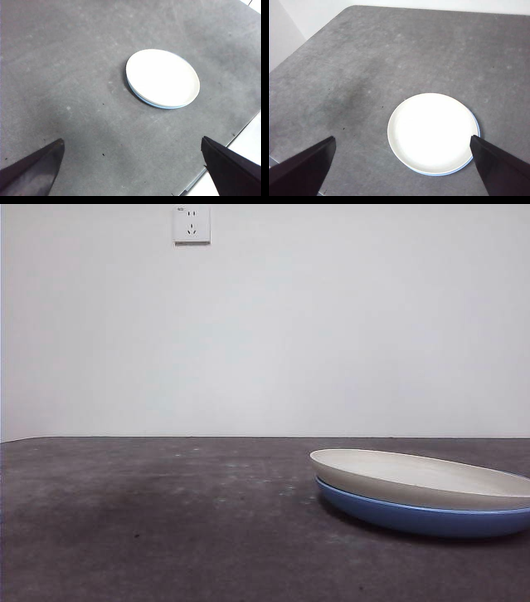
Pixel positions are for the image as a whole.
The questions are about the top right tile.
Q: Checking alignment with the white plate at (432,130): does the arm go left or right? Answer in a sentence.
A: Relative to the gripper, the white plate at (432,130) is on the right.
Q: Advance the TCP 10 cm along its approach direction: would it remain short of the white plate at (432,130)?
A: yes
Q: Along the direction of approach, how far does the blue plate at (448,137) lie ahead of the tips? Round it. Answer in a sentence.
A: The approach-axis offset between the TCP and the blue plate at (448,137) is 0.26 m.
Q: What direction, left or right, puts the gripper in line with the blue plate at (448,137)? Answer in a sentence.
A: To grasp the blue plate at (448,137), the jaws have to slide right.
